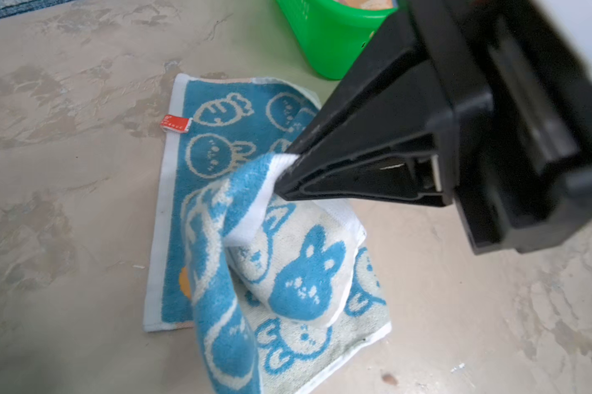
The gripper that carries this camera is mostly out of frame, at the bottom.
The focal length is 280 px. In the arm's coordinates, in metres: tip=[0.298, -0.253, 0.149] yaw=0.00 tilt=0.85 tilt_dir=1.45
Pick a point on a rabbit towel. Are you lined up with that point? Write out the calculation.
Rabbit towel: at (261, 273)
Going straight down, the gripper lands at: (271, 361)
Gap right in the image ≈ -0.011 m
Gap up in the image ≈ 0.051 m
Image right, in the arm's axes = (cos(yaw), sin(yaw)) = (cos(0.00), sin(0.00)) = (1.000, 0.000)
Image up, in the arm's axes = (-sin(yaw), cos(yaw)) = (0.000, 1.000)
Move = gap right × image right + gap up × image up = -0.011 × (1.000, 0.000) + 0.051 × (0.000, 1.000) = (-0.011, 0.051) m
New position = tip + move = (0.298, -0.253) + (-0.011, 0.051) = (0.287, -0.202) m
Distance to move = √((-0.011)² + 0.051²) = 0.052 m
Lined up (within 0.02 m)? 0.052 ≥ 0.02, so no
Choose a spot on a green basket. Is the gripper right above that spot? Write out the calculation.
Green basket: at (333, 28)
Going straight down, the gripper lands at: (271, 361)
Gap right in the image ≈ 0.053 m
Gap up in the image ≈ 0.288 m
Image right, in the arm's axes = (cos(yaw), sin(yaw)) = (cos(0.00), sin(0.00)) = (1.000, 0.000)
Image up, in the arm's axes = (-sin(yaw), cos(yaw)) = (0.000, 1.000)
Move = gap right × image right + gap up × image up = 0.053 × (1.000, 0.000) + 0.288 × (0.000, 1.000) = (0.053, 0.288) m
New position = tip + move = (0.298, -0.253) + (0.053, 0.288) = (0.351, 0.035) m
Distance to move = √(0.053² + 0.288²) = 0.293 m
Lined up (within 0.02 m)? 0.293 ≥ 0.02, so no
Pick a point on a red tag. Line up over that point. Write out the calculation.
Red tag: at (173, 123)
Going straight down, the gripper lands at: (271, 361)
Gap right in the image ≈ -0.104 m
Gap up in the image ≈ 0.210 m
Image right, in the arm's axes = (cos(yaw), sin(yaw)) = (cos(0.00), sin(0.00)) = (1.000, 0.000)
Image up, in the arm's axes = (-sin(yaw), cos(yaw)) = (0.000, 1.000)
Move = gap right × image right + gap up × image up = -0.104 × (1.000, 0.000) + 0.210 × (0.000, 1.000) = (-0.104, 0.210) m
New position = tip + move = (0.298, -0.253) + (-0.104, 0.210) = (0.194, -0.043) m
Distance to move = √((-0.104)² + 0.210²) = 0.234 m
Lined up already (within 0.02 m)? 0.234 ≥ 0.02, so no
